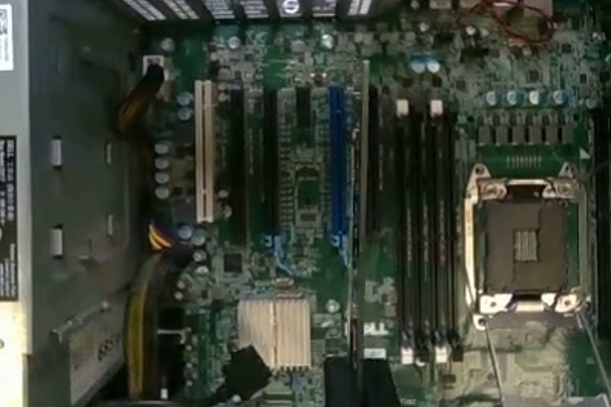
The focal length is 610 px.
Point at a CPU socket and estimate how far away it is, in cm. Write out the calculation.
Pixel: (527, 240)
Endpoints: (524, 178), (528, 312)
Apparent size = √((528 - 524)² + (312 - 178)²) = 134 px
True size ≈ 8.3 cm
Depth = focal length × true size / apparent size = 610 × 8.3 / 134 = 37.8 cm
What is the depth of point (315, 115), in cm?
38.1
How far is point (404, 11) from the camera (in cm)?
38.1
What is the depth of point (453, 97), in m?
0.381
